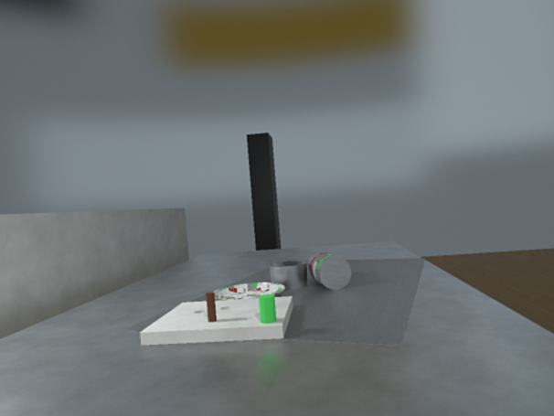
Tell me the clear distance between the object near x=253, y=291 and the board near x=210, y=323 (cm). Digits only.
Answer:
0.8
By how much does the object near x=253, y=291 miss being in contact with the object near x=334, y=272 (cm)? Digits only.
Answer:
7.2
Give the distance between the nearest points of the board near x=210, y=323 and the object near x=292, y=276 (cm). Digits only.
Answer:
13.7
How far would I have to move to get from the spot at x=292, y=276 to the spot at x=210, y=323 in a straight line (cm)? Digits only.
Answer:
29.3
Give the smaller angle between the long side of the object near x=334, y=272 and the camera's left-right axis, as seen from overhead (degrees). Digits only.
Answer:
81
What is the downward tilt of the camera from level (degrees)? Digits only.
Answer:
0
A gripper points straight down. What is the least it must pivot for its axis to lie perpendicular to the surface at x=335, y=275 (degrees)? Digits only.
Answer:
90
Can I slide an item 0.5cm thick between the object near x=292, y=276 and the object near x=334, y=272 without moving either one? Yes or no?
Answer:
Yes.
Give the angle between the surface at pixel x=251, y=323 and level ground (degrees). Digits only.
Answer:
2
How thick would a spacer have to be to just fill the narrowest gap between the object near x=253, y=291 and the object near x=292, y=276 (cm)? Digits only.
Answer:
0.8
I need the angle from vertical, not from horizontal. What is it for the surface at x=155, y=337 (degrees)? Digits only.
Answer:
0
